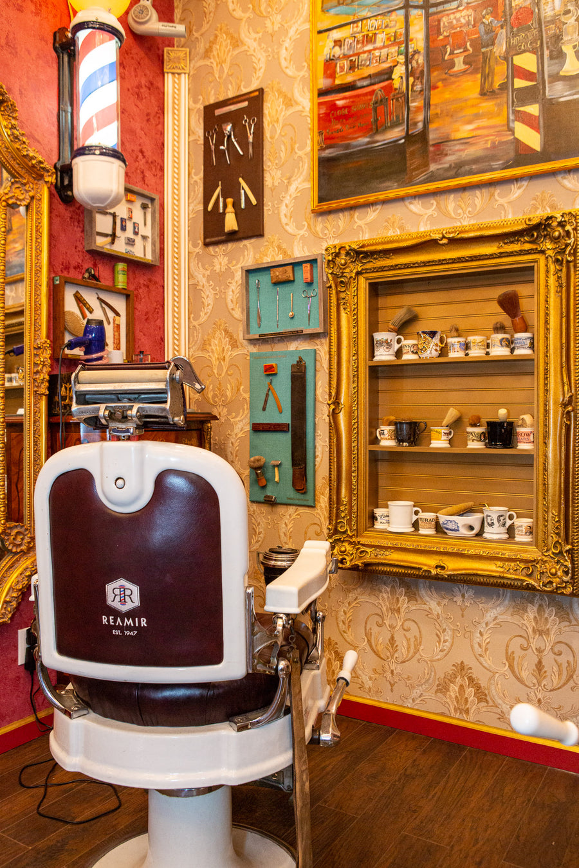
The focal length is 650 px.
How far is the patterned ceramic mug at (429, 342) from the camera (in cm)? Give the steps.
Edges: (417, 340), (446, 340)
Real span ≈ 11.3 cm
Span in pixels = 446 - 417 = 29 px
Distance from the camera = focal length × real span / span in pixels = 650 × 11.3 / 29 = 253.3 cm
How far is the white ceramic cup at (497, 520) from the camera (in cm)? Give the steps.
Edges: (483, 516), (516, 516)
Real span ≈ 12.0 cm
Span in pixels = 516 - 483 = 33 px
Distance from the camera = focal length × real span / span in pixels = 650 × 12.0 / 33 = 236.4 cm
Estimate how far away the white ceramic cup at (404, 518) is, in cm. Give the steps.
Edges: (388, 511), (421, 511)
Real span ≈ 13.5 cm
Span in pixels = 421 - 388 = 33 px
Distance from the camera = focal length × real span / span in pixels = 650 × 13.5 / 33 = 265.9 cm
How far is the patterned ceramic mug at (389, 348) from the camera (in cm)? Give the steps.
Edges: (373, 340), (403, 340)
Real span ≈ 12.3 cm
Span in pixels = 403 - 373 = 30 px
Distance from the camera = focal length × real span / span in pixels = 650 × 12.3 / 30 = 266.5 cm
